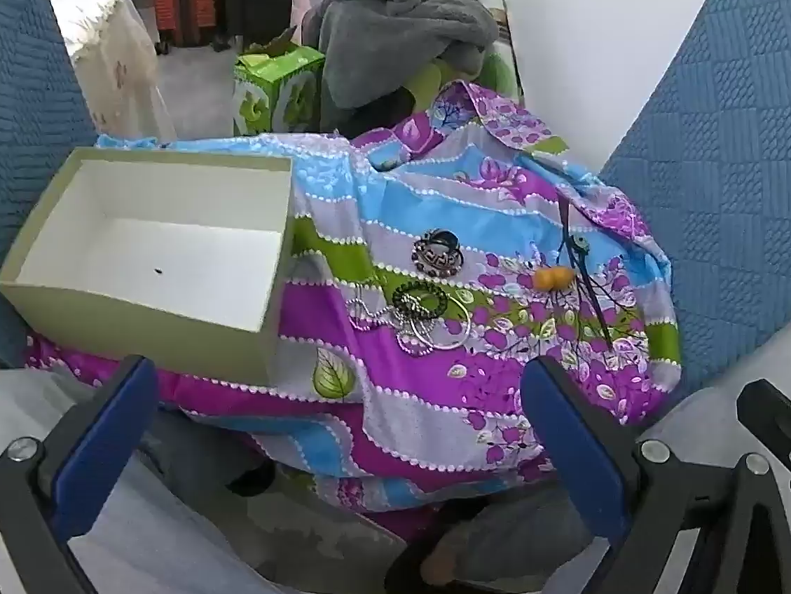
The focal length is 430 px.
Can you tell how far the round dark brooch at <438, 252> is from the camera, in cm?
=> 47
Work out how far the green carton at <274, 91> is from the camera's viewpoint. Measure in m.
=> 0.82
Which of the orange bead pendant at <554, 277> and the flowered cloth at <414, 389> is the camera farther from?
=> orange bead pendant
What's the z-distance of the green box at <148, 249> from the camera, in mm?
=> 443
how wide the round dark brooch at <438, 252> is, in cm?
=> 6
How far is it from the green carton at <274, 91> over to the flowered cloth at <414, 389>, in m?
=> 0.66
